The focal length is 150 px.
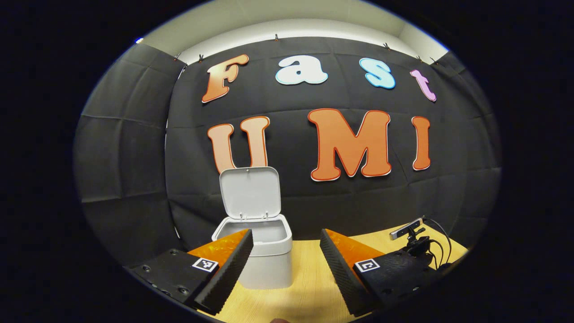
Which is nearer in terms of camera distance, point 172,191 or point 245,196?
point 245,196

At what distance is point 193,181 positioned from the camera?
2.154 ft

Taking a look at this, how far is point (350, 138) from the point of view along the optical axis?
0.54m

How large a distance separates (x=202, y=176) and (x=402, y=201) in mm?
1063

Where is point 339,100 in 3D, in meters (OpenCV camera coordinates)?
(0.232, -0.317, 0.543)

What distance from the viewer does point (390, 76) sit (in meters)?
0.47

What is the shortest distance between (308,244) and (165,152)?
1000 mm

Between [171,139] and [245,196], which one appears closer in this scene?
[245,196]

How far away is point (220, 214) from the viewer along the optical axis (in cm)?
67.8

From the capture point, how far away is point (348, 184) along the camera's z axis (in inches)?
22.63

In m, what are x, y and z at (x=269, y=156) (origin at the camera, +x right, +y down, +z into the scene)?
(-0.075, -0.035, 0.617)

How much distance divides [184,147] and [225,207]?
18.85 inches

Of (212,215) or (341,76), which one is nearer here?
(341,76)

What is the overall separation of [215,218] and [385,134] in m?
0.98

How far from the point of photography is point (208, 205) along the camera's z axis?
67.1 centimetres

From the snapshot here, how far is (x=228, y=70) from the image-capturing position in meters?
0.64

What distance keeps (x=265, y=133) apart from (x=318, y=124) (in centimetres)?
23.3

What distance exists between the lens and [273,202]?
0.50m

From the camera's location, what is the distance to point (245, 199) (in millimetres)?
487

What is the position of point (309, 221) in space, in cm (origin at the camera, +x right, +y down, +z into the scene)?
(10.9, 30.8, 62.3)

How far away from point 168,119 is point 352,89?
3.424 ft
